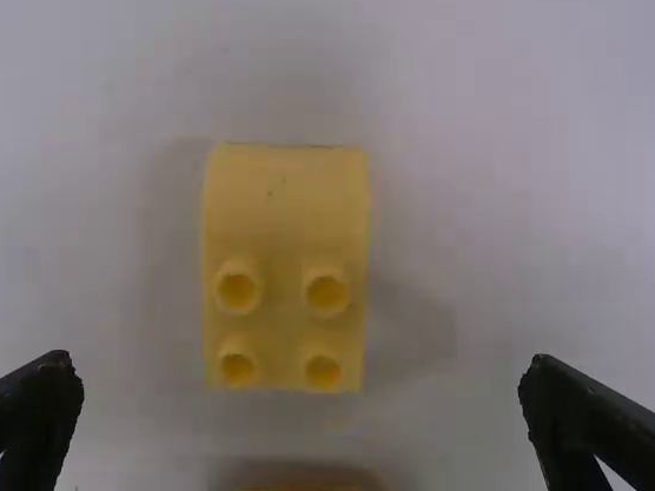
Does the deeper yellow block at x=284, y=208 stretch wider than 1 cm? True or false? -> true
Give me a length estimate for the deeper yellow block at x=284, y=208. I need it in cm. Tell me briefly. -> I'd guess 4.8 cm.
